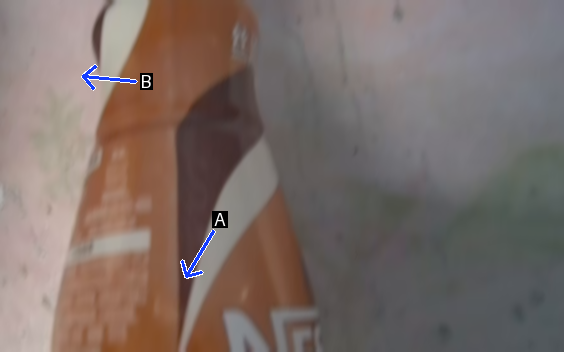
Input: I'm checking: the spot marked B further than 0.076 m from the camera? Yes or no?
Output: yes
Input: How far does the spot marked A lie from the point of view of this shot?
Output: 0.065 m
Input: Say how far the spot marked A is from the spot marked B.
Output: 0.099 m
